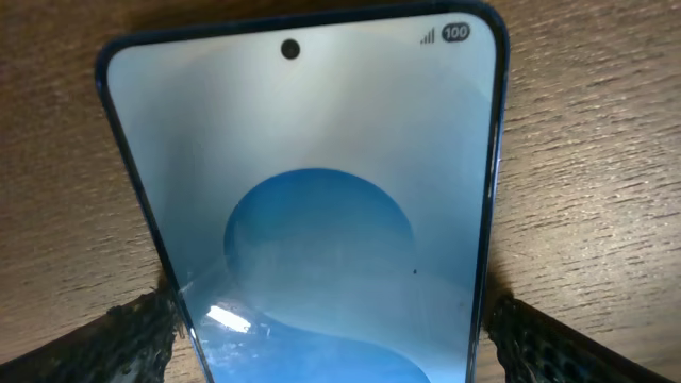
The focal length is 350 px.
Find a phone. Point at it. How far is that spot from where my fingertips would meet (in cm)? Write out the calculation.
Where the fingertips would meet: pixel (337, 314), depth ≈ 9.5 cm
Phone: pixel (305, 126), depth ≈ 7.0 cm
Ahead = object depth - fingertip depth = 7.0 - 9.5 = -2.5 cm
Right of the fingertips ≈ -0.6 cm
Down from the fingertips ≈ -4.7 cm
Straight-line distance = √(ahead² + right² + down²) = √((-2.5)² + (-0.6)² + (-4.7)²) = 5.4 cm
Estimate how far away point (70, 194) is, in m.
0.084
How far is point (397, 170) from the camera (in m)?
0.074
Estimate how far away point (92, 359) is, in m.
0.065
